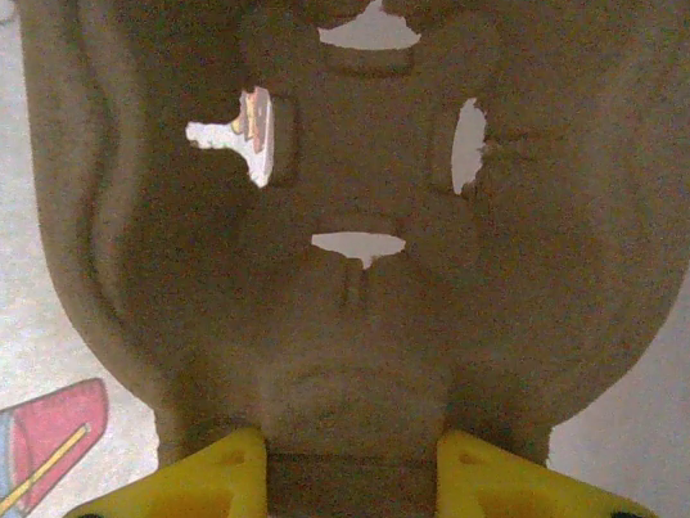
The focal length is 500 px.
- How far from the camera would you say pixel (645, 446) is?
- Roughly 8.6 inches from the viewpoint.
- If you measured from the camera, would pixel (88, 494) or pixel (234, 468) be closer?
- Going with pixel (234, 468).
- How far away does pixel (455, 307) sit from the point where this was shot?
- 4.1 inches from the camera.
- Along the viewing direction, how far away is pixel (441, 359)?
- Estimated at 3.6 inches.
